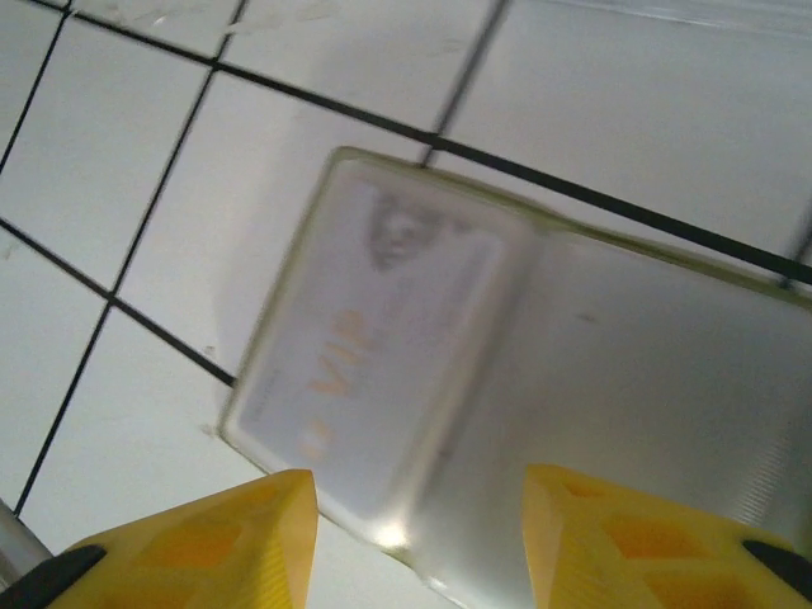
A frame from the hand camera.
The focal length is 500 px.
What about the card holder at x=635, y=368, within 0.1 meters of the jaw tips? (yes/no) Yes
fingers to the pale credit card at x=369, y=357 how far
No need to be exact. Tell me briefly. It's 0.06 meters.
